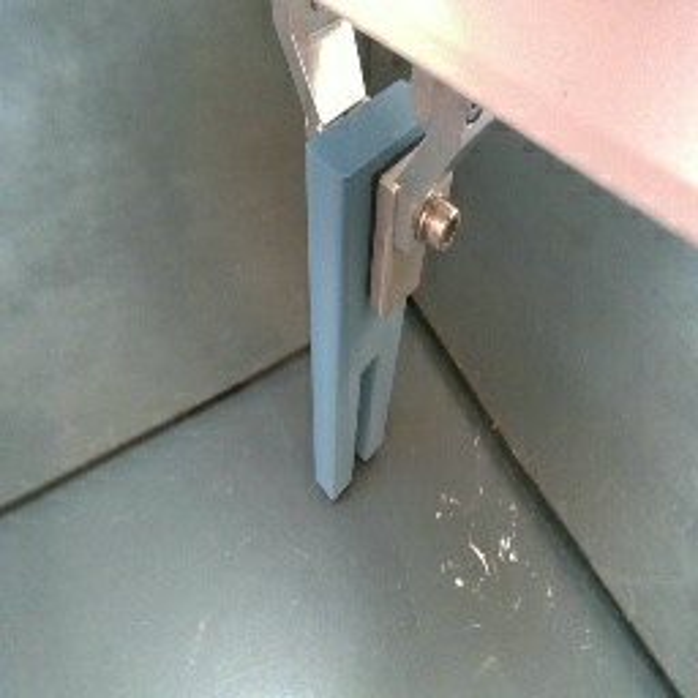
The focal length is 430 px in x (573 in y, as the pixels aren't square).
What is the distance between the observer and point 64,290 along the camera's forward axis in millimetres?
224

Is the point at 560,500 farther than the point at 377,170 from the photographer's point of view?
Yes

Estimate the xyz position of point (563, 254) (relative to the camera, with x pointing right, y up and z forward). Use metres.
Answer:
(0.121, 0.040, 0.232)

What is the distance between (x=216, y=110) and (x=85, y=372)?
13.1 cm

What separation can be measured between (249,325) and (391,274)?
0.135m

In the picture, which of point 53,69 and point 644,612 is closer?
point 644,612

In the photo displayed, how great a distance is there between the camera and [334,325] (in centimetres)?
15.9

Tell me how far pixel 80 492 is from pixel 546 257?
0.911 ft

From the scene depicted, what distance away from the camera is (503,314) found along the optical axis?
9.77 inches

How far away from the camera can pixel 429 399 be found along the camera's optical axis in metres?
0.264

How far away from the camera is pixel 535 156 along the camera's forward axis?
0.249 metres

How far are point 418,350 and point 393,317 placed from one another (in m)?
0.097

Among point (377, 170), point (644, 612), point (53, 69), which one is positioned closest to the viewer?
point (377, 170)

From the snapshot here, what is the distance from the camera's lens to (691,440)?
188 millimetres

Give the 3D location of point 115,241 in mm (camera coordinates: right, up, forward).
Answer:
(-122, 45, 230)

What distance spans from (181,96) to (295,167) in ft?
0.228

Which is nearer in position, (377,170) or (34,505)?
(377,170)

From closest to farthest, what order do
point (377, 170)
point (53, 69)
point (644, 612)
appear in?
point (377, 170) → point (644, 612) → point (53, 69)

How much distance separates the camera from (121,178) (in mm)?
228

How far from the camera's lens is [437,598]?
20.9 cm

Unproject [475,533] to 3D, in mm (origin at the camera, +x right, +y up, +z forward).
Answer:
(71, -71, 224)

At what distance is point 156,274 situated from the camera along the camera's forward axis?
0.239 metres

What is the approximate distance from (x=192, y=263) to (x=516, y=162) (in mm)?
198
